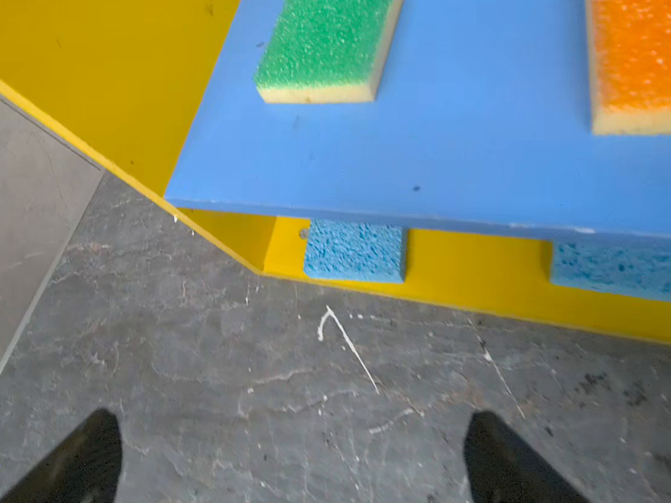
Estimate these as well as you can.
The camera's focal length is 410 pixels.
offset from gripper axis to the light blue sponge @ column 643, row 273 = 0.20 m right, then 0.05 m down
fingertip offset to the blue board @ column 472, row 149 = 0.08 m right, then 0.02 m up, then 0.11 m forward
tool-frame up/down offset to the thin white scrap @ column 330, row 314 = 0.14 m down
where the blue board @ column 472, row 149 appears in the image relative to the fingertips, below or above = above
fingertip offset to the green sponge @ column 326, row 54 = 0.02 m right, then 0.05 m up, then 0.16 m forward
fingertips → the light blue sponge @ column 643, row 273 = 0.24 m
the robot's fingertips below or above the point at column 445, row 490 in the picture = above
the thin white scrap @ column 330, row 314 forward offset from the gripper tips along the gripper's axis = 0.19 m
